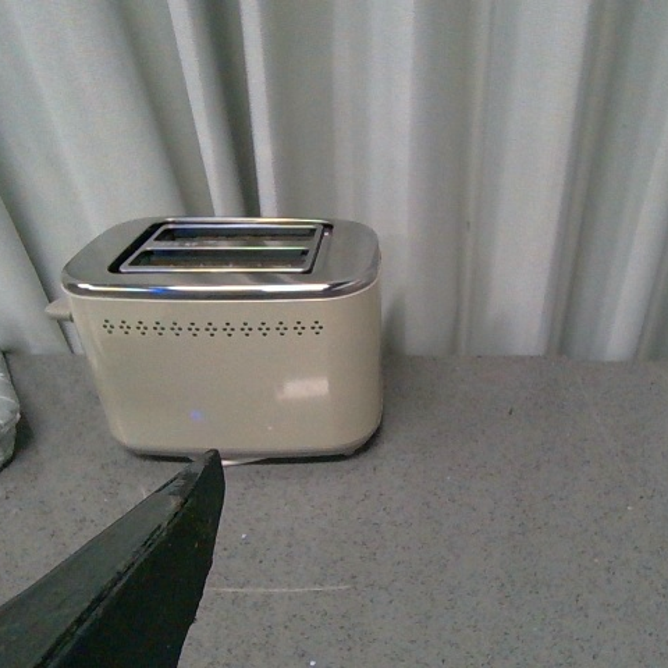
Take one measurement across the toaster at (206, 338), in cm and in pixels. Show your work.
Real size ≈ 23.6 cm
Edge pixels: (81, 338), (380, 338)
Size in pixels = 380 - 81 = 299 px
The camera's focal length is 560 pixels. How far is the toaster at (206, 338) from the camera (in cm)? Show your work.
Depth = focal length × real size / size in pixels = 560 × 23.6 / 299 = 44.2 cm
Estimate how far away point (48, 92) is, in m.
0.515
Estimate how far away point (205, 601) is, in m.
0.384
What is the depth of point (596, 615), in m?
0.377
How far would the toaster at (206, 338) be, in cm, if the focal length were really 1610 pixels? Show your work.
Depth = focal length × real size / size in pixels = 1610 × 23.6 / 299 = 127.1 cm
